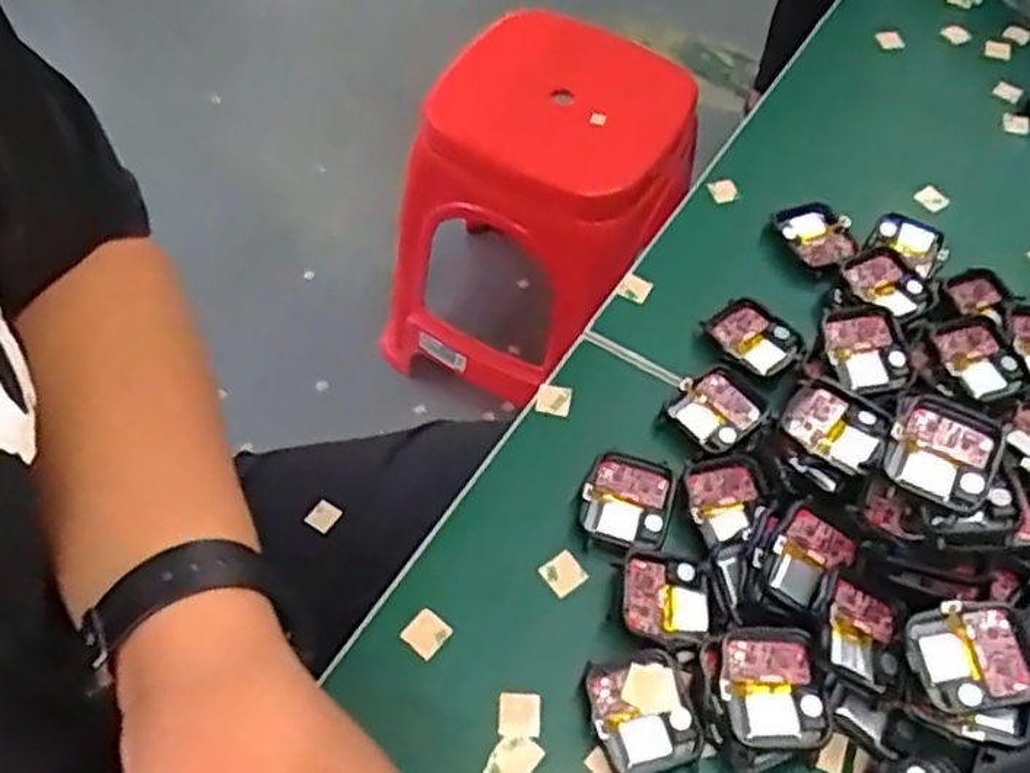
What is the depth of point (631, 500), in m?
0.380
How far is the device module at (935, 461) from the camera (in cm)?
33.7
